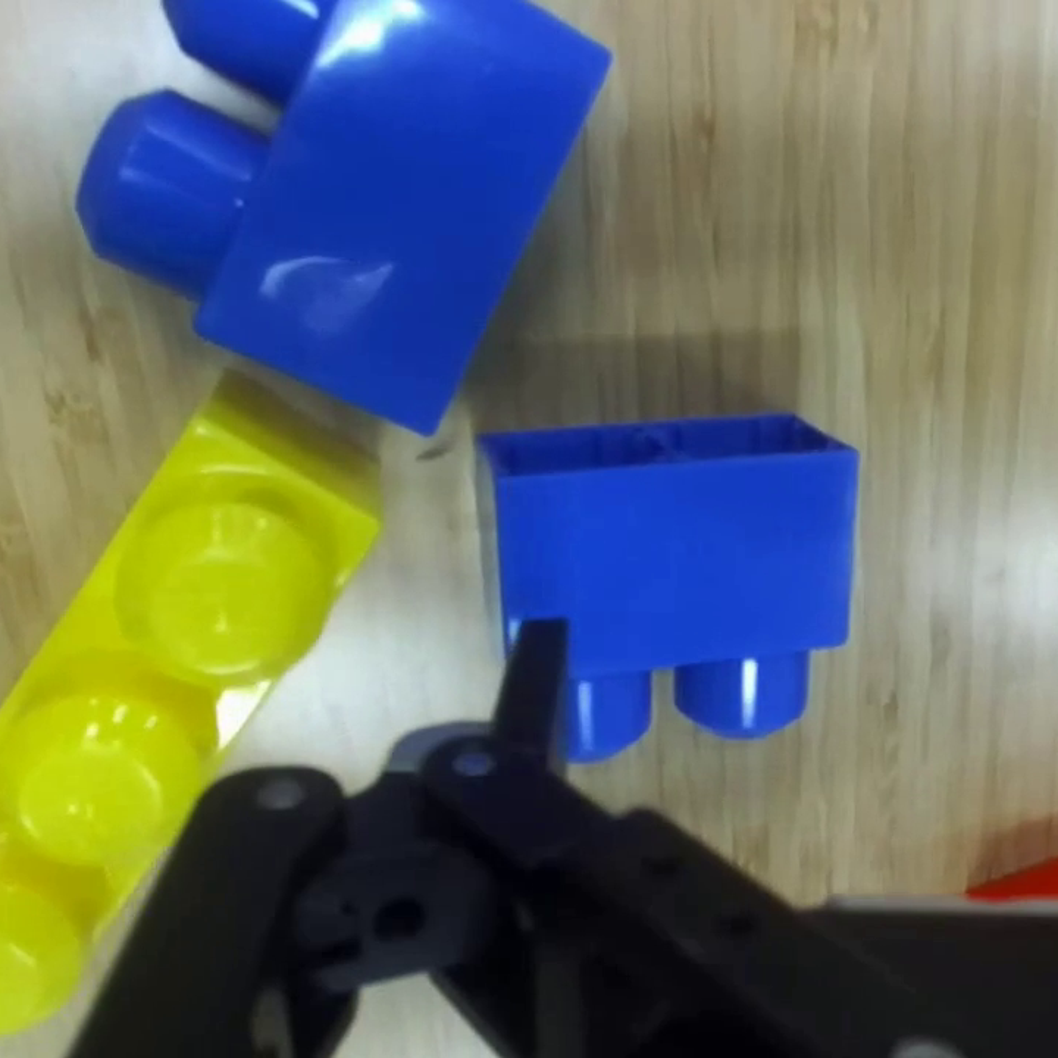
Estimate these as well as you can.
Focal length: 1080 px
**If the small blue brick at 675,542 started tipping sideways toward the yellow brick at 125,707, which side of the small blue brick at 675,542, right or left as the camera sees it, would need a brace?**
Left

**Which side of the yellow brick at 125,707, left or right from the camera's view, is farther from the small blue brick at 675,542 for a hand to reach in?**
Left

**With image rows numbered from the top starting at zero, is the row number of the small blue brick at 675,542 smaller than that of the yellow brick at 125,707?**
Yes

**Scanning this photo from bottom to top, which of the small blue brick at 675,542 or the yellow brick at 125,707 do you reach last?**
The small blue brick

